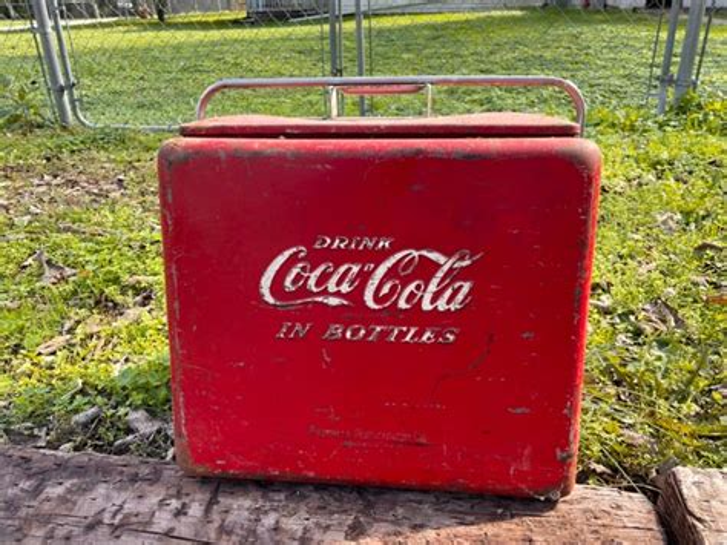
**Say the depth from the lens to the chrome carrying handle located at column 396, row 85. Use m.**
~1.31 meters

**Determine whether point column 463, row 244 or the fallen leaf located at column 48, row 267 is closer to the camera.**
point column 463, row 244

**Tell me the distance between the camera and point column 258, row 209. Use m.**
~1.20 meters

